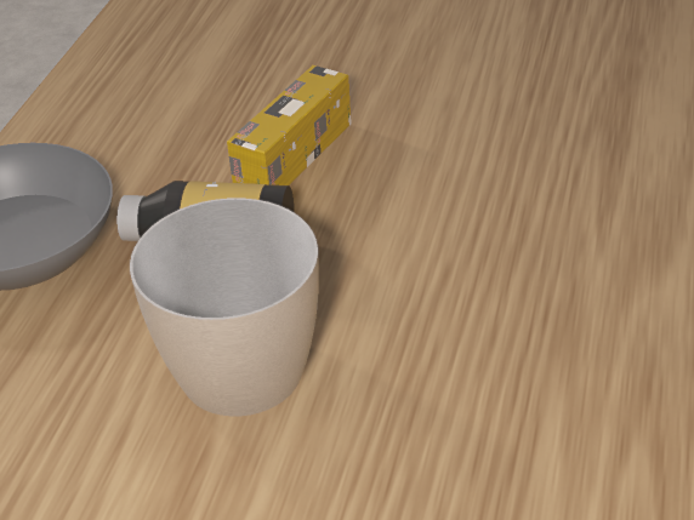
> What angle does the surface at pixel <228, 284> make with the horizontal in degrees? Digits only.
78
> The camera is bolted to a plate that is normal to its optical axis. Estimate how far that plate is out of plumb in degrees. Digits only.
41
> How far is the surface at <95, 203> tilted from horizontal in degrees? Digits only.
52
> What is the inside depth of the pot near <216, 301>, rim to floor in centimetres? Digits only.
8.8
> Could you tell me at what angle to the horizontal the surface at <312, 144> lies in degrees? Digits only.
90
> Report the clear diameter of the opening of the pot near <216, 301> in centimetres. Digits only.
9.8
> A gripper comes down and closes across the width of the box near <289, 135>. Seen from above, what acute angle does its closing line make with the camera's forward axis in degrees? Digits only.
59
